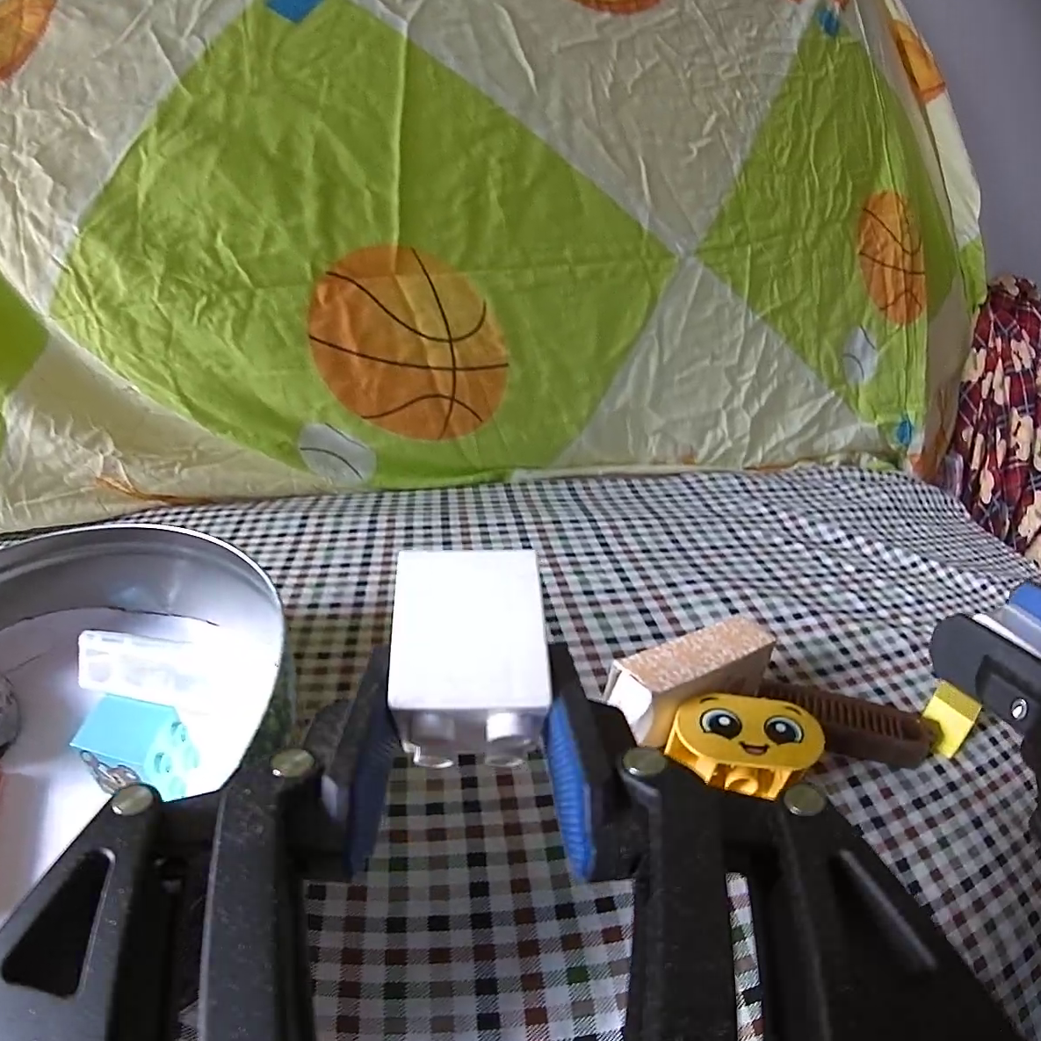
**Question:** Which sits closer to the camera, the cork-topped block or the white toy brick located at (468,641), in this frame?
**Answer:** The white toy brick

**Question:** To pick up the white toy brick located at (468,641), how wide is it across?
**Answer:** Approx. 3.2cm

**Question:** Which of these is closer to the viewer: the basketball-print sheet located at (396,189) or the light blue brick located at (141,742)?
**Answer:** The light blue brick

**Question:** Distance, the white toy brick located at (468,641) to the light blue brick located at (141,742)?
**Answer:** Approx. 14.1cm

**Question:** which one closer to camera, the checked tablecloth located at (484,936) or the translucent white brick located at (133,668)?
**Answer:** The checked tablecloth

